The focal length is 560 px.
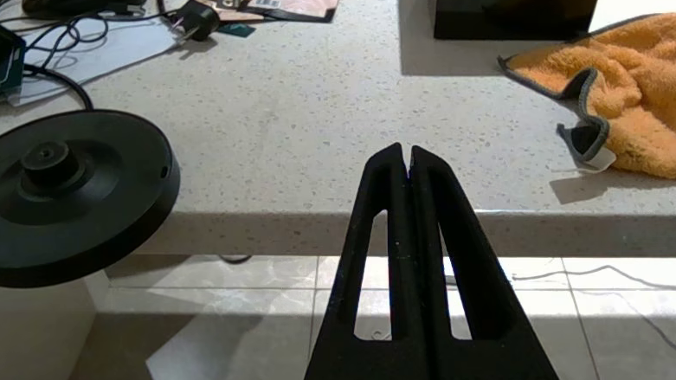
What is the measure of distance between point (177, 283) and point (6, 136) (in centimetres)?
104.9

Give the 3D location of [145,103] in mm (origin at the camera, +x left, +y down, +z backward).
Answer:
(132, -59, -394)

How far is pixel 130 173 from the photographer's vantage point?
0.301 metres

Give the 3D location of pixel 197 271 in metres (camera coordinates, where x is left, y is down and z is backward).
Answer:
(0.327, 0.191, -1.339)

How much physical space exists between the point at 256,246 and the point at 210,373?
948 millimetres

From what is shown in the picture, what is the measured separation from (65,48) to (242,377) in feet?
2.830

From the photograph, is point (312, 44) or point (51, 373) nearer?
point (312, 44)

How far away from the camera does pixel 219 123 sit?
0.376 metres

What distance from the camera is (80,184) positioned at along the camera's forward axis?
0.290 m

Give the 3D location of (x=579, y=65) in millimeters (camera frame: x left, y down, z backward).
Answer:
(-178, -92, -409)

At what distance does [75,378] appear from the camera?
1189mm

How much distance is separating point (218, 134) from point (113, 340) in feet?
3.377

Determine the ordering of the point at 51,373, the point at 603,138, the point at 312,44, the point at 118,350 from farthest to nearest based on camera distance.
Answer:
the point at 118,350, the point at 51,373, the point at 312,44, the point at 603,138

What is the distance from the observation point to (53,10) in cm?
49.7

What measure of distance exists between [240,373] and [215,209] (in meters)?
0.941

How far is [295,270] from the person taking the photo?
4.316ft

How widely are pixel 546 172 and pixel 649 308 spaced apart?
1010 millimetres

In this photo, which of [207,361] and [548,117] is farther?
[207,361]

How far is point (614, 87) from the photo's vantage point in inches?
15.57

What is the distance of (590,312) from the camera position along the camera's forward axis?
1.169m

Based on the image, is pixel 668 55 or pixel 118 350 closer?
pixel 668 55

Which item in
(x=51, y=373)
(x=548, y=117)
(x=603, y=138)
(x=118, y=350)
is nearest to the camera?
(x=603, y=138)

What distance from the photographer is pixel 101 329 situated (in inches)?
49.52
